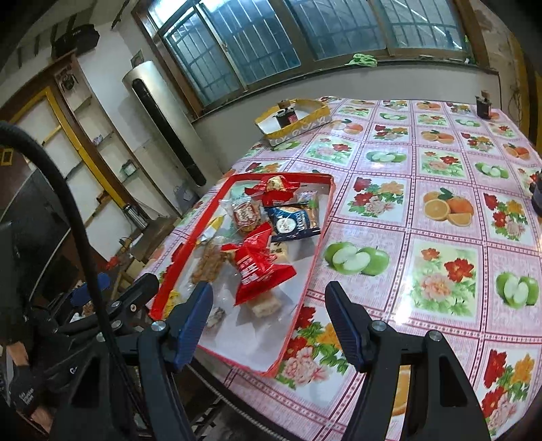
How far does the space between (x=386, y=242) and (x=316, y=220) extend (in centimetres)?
9.7

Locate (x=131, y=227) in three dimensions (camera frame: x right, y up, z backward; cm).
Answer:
(-136.8, 2.0, -176.4)

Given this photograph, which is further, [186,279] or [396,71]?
[396,71]

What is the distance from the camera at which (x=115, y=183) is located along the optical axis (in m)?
1.522

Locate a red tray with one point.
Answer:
[310, 265]

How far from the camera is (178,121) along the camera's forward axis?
63.84 inches

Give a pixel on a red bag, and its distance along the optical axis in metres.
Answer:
(259, 267), 0.202 metres

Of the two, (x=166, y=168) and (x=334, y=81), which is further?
(x=166, y=168)

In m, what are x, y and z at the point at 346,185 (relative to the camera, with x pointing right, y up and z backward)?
(0.133, 0.075, -0.336)

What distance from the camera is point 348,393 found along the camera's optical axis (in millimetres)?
133

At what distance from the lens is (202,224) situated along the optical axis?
1.114ft

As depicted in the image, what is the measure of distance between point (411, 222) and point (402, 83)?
48.06 inches

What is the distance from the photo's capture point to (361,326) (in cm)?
7.7

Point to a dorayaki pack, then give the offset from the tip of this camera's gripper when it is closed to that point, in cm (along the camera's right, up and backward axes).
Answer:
(245,215), offset (-3.0, 5.4, -13.7)

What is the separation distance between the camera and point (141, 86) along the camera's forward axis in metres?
1.259

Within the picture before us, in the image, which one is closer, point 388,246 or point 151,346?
point 151,346

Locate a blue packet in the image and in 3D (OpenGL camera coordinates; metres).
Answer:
(292, 222), at (0.030, 0.009, -0.258)

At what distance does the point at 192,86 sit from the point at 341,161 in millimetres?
2104

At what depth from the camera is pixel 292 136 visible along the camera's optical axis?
0.482 meters

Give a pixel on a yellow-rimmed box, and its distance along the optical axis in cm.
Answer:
(304,123), 46.1 cm

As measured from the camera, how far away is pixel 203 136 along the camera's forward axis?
199.8cm

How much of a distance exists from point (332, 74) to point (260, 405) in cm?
152.9
